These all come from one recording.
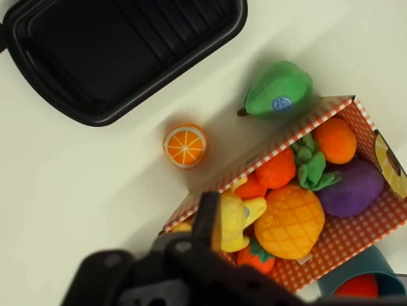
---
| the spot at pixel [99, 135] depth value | 0.525 meters |
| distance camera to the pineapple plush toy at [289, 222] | 0.481 meters |
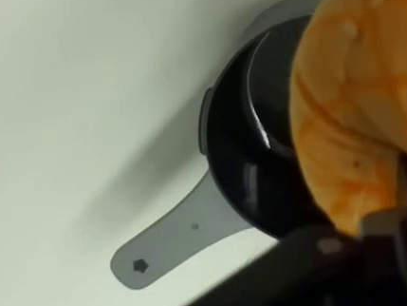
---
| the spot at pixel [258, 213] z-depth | 0.333 meters |
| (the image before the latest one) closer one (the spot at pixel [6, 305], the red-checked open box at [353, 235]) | The red-checked open box at [353, 235] |
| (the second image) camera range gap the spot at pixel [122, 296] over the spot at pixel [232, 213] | 0.094 meters |
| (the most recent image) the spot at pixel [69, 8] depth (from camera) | 0.383 meters |
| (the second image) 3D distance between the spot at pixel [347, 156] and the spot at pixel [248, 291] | 0.058 meters |
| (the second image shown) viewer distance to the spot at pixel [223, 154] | 0.326 meters |
